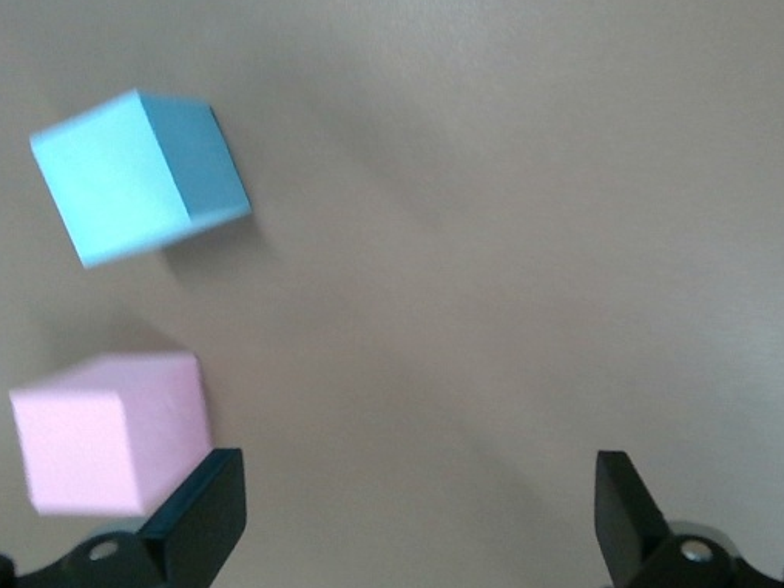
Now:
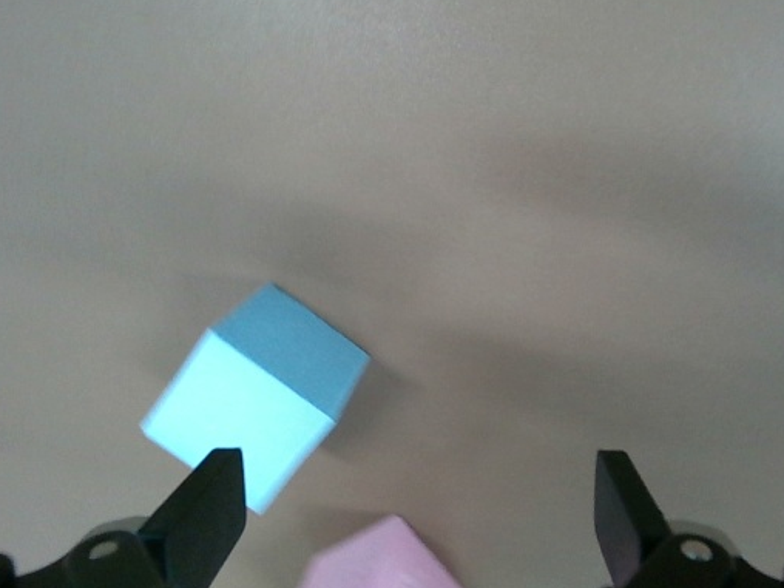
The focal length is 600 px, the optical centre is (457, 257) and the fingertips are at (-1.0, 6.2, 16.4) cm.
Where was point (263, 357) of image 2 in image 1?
[165, 139]
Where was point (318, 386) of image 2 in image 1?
[195, 193]
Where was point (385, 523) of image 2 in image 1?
[180, 357]
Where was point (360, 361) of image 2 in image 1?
[240, 205]
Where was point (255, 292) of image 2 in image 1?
[190, 99]
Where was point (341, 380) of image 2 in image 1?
[217, 205]
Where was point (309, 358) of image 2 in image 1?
[201, 170]
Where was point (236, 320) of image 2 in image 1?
[162, 101]
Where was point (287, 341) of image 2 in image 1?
[192, 146]
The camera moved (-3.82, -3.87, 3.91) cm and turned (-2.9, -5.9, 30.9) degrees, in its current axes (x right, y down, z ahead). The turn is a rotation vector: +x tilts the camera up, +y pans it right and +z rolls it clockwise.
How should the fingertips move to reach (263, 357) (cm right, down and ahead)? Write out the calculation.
Match in image 1: (165, 139)
Lens distortion: small
Without the rotation = (165, 139) rotated by (2.9, 5.9, -30.9) degrees = (209, 260)
Parallax in y = 260 - 357 = -97 px
Pixels from centre = 260 - 257 = 3 px
Depth = (focal length * move down - pixels from centre * move ahead) / parallax = (600 * (-3.87) - 3 * 3.91) / (-97) = (-2322 - 11.73) / (-97) = -2333.73 / (-97) = 24.1 cm
Right of the camera = (x - centre x) * depth / focal length = (263 - 457) * 24.1 / 600 = -7.8 cm
Down from the camera = (y - centre y) * depth / focal length = (357 - 257) * 24.1 / 600 = 4.0 cm
From the fingertips = (right, down, depth) - fingertips = (-7.8, 4.0, 24.1) - (-1.0, 6.2, 16.4) = (-6.8, -2.2, 7.7) cm
Would closing now pinch that exact spot? no
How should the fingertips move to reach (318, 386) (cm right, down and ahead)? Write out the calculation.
Match in image 1: (195, 193)
Lens distortion: small
Without the rotation = (195, 193) rotated by (2.9, 5.9, -30.9) degrees = (259, 289)
Parallax in y = 289 - 386 = -97 px
Pixels from centre = 289 - 257 = 32 px
Depth = (focal length * move down - pixels from centre * move ahead) / parallax = (600 * (-3.87) - 32 * 3.91) / (-97) = (-2322 - 125.12) / (-97) = -2447.12 / (-97) = 25.2 cm
Right of the camera = (x - centre x) * depth / focal length = (318 - 457) * 25.2 / 600 = -5.8 cm
Down from the camera = (y - centre y) * depth / focal length = (386 - 257) * 25.2 / 600 = 5.4 cm
From the fingertips = (right, down, depth) - fingertips = (-5.8, 5.4, 25.2) - (-1.0, 6.2, 16.4) = (-4.8, -0.8, 8.8) cm
Would closing now pinch that exact spot? no
